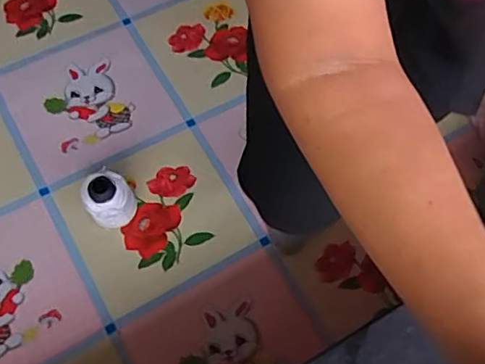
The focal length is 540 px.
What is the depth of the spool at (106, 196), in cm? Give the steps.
Edge pixels: (109, 170), (109, 229)
True size ≈ 9.8 cm
Size in pixels = 229 − 170 = 59 px
Depth = focal length × true size ÷ size in pixels = 540 × 9.8 ÷ 59 = 89.7 cm
